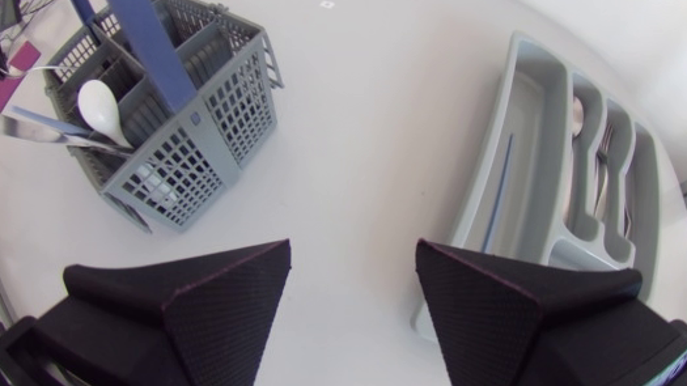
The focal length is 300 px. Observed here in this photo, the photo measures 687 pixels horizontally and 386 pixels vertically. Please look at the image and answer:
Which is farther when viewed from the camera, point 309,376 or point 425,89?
point 425,89

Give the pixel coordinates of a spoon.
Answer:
(101,109)

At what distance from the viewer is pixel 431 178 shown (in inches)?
10.68

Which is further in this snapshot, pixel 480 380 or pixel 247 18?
pixel 247 18

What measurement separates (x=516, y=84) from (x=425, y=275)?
0.335m

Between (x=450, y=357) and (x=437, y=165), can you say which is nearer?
(x=450, y=357)

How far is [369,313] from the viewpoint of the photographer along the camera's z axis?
0.227 meters

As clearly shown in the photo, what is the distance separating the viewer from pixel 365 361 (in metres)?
0.212

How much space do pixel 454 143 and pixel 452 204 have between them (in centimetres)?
6.8

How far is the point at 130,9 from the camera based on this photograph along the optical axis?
85mm

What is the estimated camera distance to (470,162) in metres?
0.280

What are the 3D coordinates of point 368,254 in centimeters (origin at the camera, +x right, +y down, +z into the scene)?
(2.0, 5.1, 24.4)

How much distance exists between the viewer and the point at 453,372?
3.18 inches

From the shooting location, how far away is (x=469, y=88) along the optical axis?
1.039ft

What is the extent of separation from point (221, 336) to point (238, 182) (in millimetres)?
210

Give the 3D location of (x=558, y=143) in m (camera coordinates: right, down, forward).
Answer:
(0.222, -0.048, 0.248)

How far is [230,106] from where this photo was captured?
7.52 inches

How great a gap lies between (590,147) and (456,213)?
207 mm
